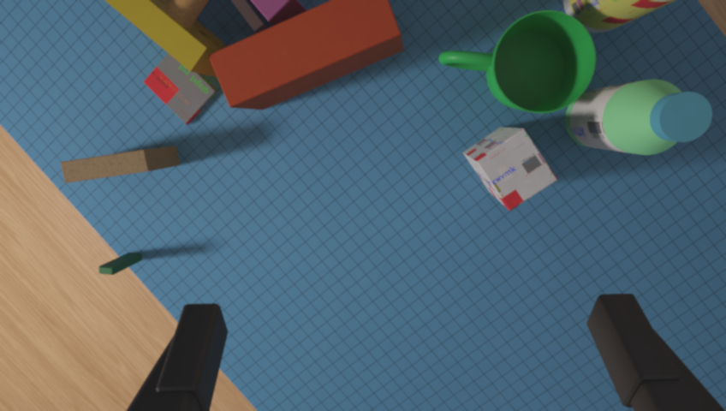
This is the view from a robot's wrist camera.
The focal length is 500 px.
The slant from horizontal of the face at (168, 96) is 0°.
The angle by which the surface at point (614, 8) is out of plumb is 0°.
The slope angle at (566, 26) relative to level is 86°.
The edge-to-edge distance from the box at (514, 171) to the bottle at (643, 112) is 2 inches.
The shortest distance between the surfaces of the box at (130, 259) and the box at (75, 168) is 3 inches.
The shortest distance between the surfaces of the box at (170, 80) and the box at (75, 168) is 1 inch.
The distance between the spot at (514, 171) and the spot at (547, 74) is 5 inches.
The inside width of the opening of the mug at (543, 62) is 3 inches.
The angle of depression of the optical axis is 79°.
